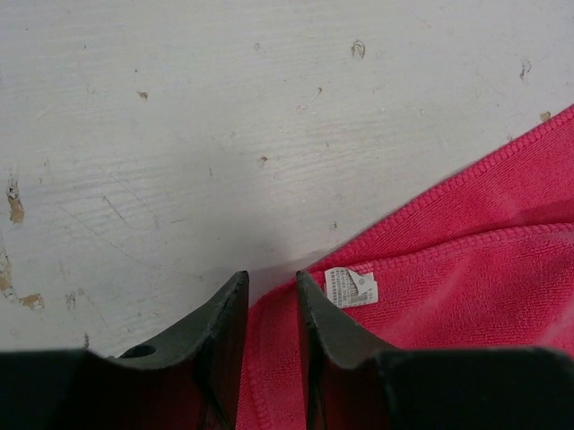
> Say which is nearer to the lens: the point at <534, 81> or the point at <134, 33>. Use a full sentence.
Of the point at <534, 81> and the point at <134, 33>, the one in front from the camera's view is the point at <134, 33>.
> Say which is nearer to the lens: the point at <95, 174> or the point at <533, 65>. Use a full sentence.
Of the point at <95, 174> and the point at <533, 65>, the one in front from the camera's view is the point at <95, 174>.
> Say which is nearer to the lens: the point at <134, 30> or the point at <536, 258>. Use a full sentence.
Of the point at <134, 30> and the point at <536, 258>, the one in front from the camera's view is the point at <134, 30>.
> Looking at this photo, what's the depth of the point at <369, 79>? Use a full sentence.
From the lens, the point at <369, 79> is about 6.4 in away.
